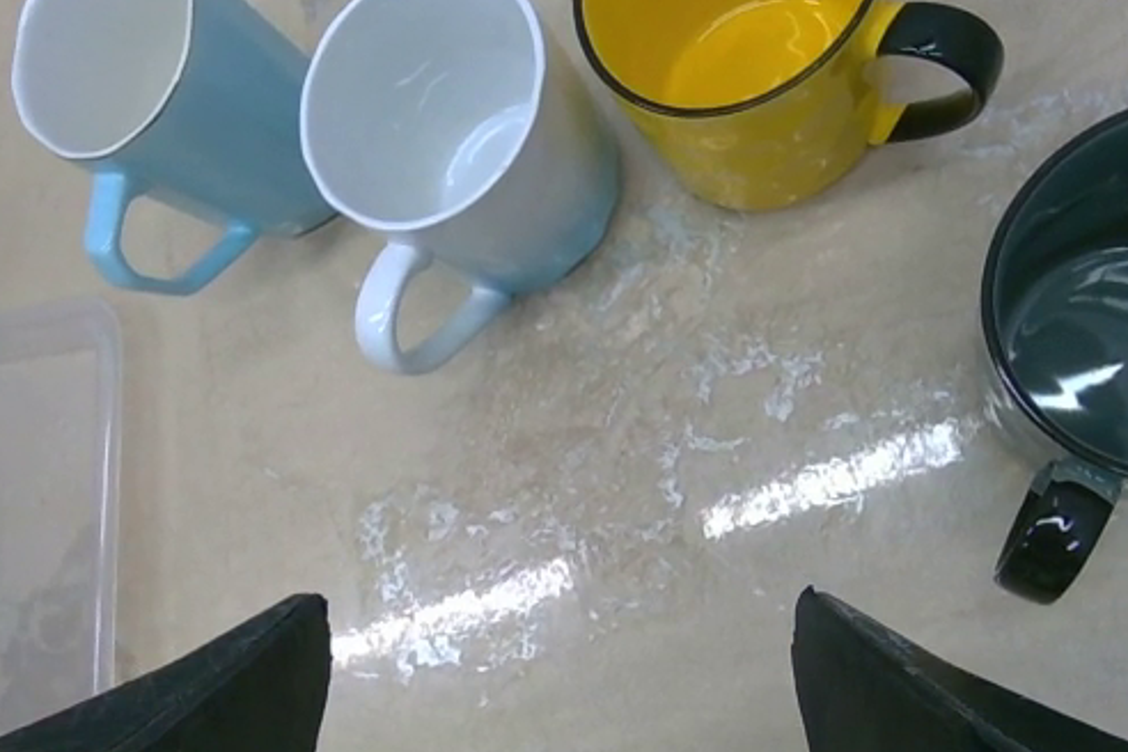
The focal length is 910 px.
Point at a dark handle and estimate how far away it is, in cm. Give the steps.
Location: (1069, 500)
Opposite edges: (1025, 596), (1084, 471)
Span in the image = √((1084 − 1025)² + (596 − 471)²) = 138 px
Actual span ≈ 3.3 cm
Depth = focal length × actual span ÷ span in the image = 910 × 3.3 ÷ 138 = 21.8 cm
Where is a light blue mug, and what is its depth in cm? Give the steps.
Location: (147, 12)
Opposite edges: (57, 154), (287, 41)
Span in the image = √((287 − 57)² + (154 − 41)²) = 256 px
Actual span ≈ 9.1 cm
Depth = focal length × actual span ÷ span in the image = 910 × 9.1 ÷ 256 = 32.3 cm
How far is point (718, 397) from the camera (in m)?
0.33
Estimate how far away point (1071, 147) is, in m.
0.21
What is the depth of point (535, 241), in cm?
30.8
